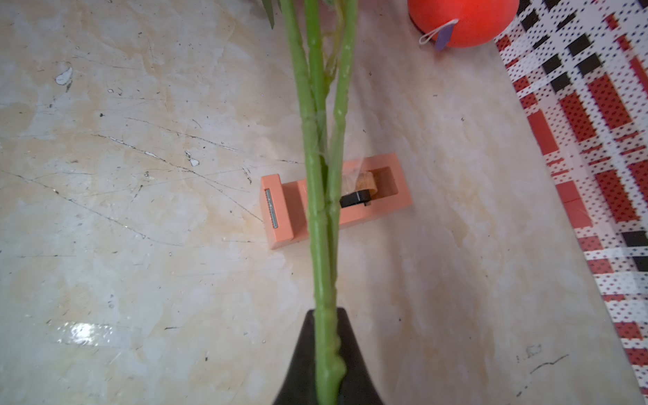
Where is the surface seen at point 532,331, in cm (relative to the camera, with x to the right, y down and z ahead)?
(23.3, 13.4, 26.4)

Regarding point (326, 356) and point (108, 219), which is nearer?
point (326, 356)

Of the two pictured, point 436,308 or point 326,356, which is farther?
point 436,308

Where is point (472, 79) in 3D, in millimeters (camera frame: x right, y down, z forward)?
(222, -171, 344)

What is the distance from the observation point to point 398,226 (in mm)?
248

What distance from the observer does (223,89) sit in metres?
0.230

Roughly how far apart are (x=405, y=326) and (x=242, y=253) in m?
0.164

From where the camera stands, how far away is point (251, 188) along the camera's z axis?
0.704ft

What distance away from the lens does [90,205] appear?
0.177 metres

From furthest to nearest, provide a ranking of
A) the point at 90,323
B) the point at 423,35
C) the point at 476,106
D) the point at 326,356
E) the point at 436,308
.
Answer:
1. the point at 476,106
2. the point at 423,35
3. the point at 436,308
4. the point at 90,323
5. the point at 326,356

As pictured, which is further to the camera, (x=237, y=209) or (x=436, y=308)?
(x=436, y=308)

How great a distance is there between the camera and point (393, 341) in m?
0.217

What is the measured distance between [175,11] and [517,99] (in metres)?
0.475

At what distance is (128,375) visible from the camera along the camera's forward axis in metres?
0.161

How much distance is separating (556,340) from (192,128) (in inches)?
17.46

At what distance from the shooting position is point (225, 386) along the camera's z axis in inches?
6.88

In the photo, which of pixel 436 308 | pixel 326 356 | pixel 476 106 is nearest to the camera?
pixel 326 356

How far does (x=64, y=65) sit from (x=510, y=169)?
0.494 m

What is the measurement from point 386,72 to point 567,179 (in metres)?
0.325

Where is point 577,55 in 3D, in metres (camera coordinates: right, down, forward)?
(0.362, -0.195, 0.328)

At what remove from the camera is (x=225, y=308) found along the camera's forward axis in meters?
0.186

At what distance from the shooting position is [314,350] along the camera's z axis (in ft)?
0.255

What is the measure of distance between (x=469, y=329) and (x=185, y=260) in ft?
0.911
